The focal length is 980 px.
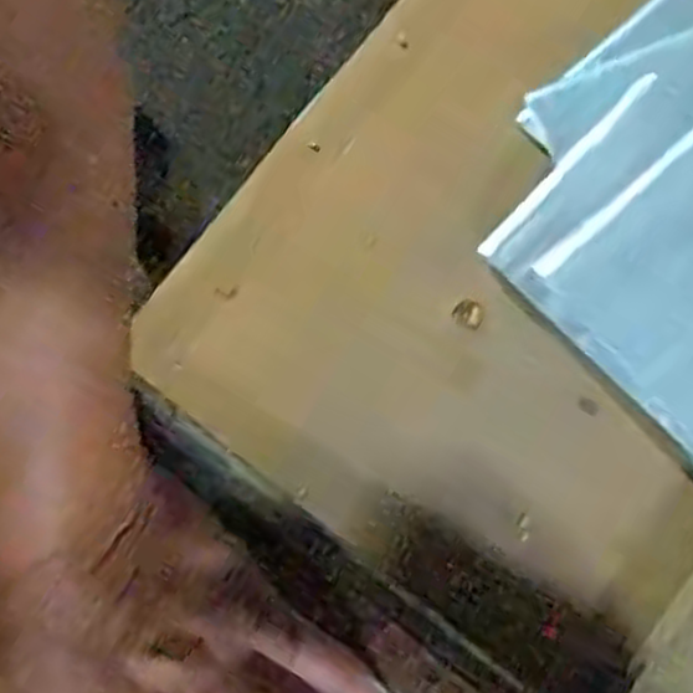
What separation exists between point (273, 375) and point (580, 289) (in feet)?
0.45

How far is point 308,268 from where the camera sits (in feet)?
1.44

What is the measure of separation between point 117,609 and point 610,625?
183 millimetres

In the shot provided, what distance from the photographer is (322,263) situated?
0.44 metres

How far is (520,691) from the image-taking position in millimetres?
369

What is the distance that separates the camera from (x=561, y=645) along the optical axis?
0.38m

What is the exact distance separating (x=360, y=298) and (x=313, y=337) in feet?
0.09

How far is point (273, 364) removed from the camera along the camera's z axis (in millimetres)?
432

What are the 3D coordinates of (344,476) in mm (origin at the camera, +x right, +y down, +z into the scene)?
(0, 52, 418)

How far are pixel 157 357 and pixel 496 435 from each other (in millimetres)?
148

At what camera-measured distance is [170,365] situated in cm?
42.6

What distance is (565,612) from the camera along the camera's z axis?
15.39 inches

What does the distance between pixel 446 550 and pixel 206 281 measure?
15.3 cm

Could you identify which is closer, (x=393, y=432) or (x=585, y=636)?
(x=585, y=636)

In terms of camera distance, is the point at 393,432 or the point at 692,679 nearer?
the point at 692,679

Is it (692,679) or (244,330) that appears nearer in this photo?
(692,679)

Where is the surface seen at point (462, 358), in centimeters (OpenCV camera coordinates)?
(5.1, 0.4, 42.9)

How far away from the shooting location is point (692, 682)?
1.244ft

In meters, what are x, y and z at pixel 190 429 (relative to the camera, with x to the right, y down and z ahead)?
(-0.062, 0.031, 0.403)

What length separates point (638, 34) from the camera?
0.42 metres

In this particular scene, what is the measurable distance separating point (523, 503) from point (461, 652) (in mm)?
68
